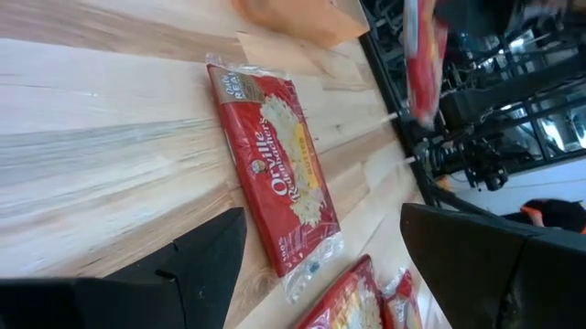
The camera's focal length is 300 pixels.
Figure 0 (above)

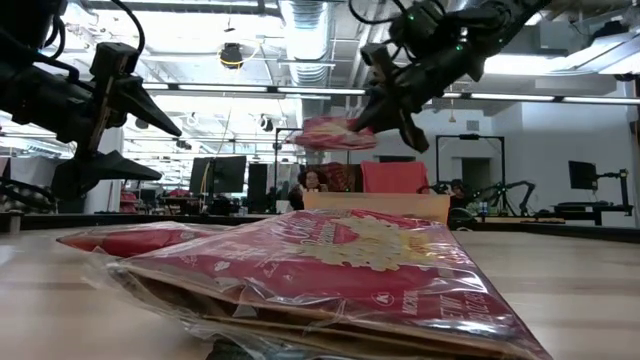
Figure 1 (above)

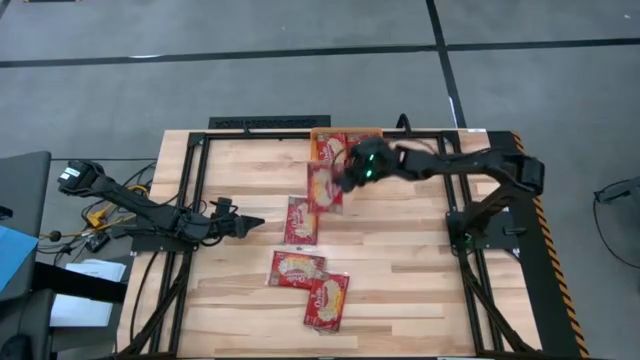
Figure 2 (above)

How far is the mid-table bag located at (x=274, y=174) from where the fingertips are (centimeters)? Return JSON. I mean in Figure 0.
{"result_cm": 13.6}
